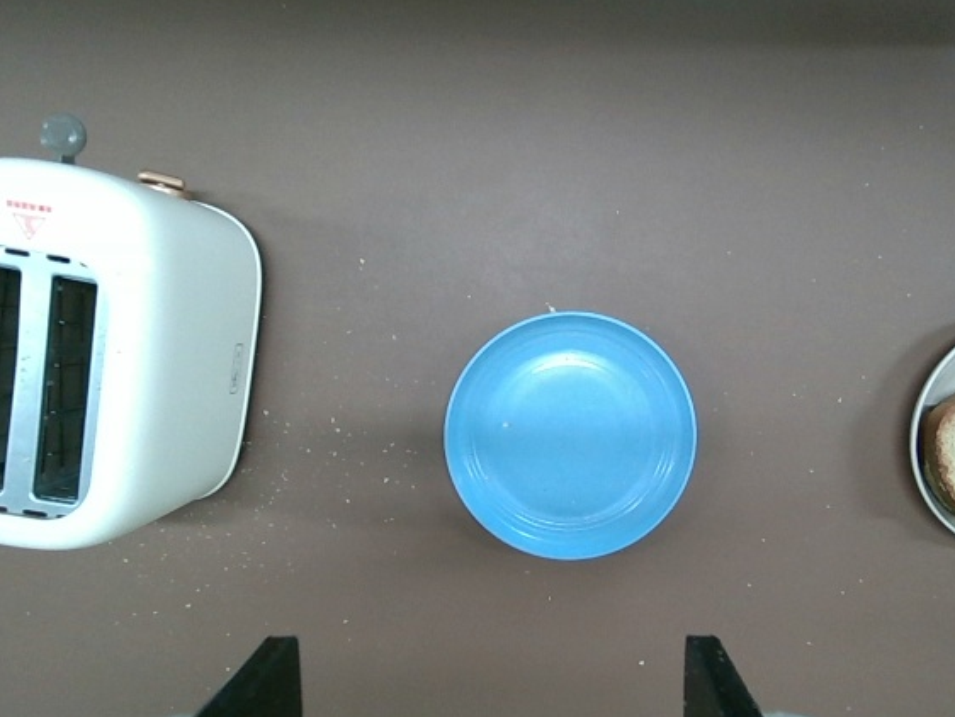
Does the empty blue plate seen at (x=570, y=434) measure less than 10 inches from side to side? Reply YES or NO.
YES
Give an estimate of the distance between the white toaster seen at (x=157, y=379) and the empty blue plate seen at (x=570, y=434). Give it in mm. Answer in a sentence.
The empty blue plate seen at (x=570, y=434) lies at a distance from the white toaster seen at (x=157, y=379) of about 295 millimeters.
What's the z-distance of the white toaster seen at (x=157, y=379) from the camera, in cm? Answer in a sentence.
The white toaster seen at (x=157, y=379) sits 38.0 centimeters from the camera.
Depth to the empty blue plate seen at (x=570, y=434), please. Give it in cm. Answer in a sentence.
The camera sees the empty blue plate seen at (x=570, y=434) at a depth of 53.5 centimeters.
